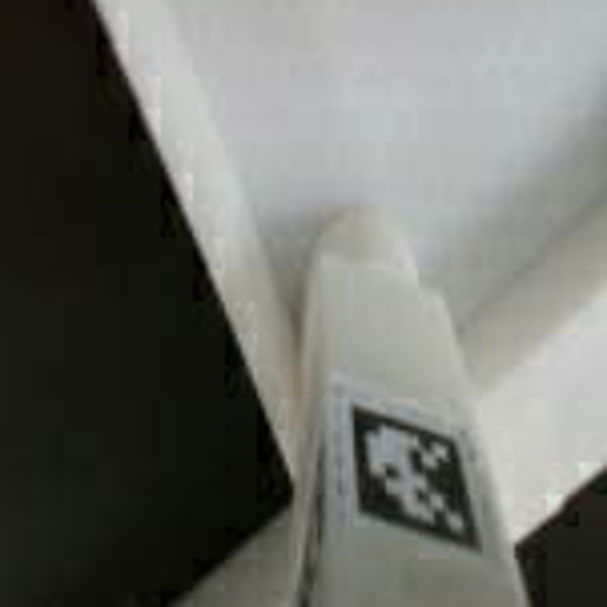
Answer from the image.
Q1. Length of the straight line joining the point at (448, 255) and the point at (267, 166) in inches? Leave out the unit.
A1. 2.1

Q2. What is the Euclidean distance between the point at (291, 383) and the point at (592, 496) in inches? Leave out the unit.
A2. 4.1

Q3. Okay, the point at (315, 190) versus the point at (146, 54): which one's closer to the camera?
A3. point at (146, 54)

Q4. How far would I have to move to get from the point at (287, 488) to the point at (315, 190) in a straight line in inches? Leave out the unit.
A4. 2.2

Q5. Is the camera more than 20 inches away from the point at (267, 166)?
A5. nope

